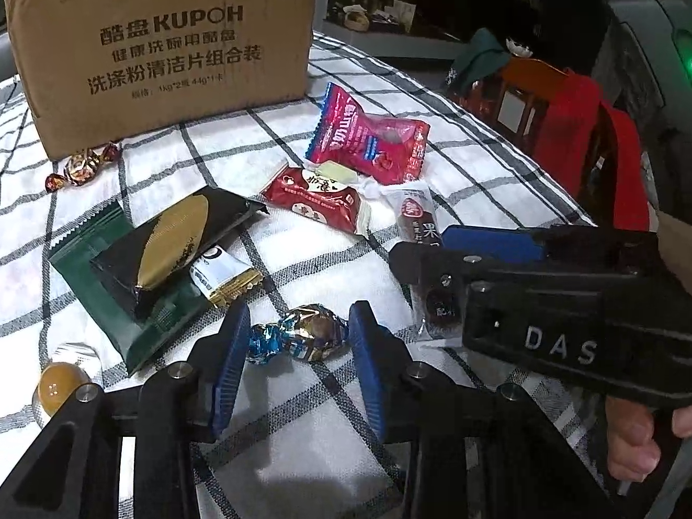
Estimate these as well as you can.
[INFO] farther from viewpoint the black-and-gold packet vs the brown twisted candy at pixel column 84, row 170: the brown twisted candy
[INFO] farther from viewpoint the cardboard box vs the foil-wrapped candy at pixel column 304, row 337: the cardboard box
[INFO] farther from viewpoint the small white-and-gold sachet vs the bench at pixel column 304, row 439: the small white-and-gold sachet
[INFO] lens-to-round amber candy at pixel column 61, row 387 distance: 89 millimetres
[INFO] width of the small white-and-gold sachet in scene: 22 millimetres
